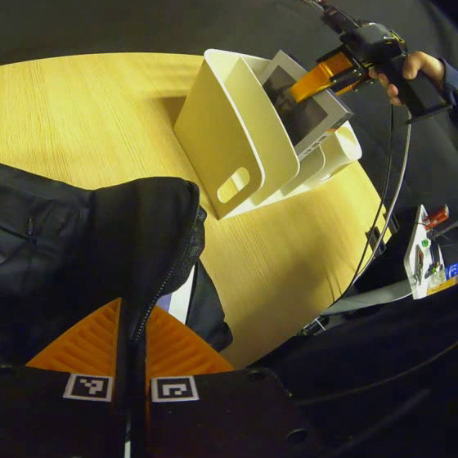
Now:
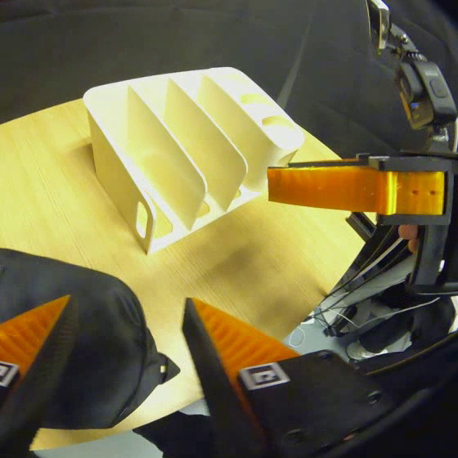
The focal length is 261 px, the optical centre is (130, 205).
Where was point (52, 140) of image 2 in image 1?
[125, 83]
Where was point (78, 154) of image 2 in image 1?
[154, 104]
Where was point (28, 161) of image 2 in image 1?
[102, 99]
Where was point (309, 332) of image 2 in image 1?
hidden
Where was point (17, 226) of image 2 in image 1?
[86, 162]
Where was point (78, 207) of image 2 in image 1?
[155, 157]
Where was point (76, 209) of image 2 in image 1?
[152, 159]
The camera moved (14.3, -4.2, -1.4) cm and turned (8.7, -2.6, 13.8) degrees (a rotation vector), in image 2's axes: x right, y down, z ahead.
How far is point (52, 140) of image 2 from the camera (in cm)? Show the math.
In image 1: (125, 83)
Lens distortion: too large to triangulate
Estimated depth ≈ 58.4 cm
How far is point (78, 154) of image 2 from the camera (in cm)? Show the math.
In image 1: (154, 104)
Lens distortion: too large to triangulate
Estimated depth ≈ 55.6 cm
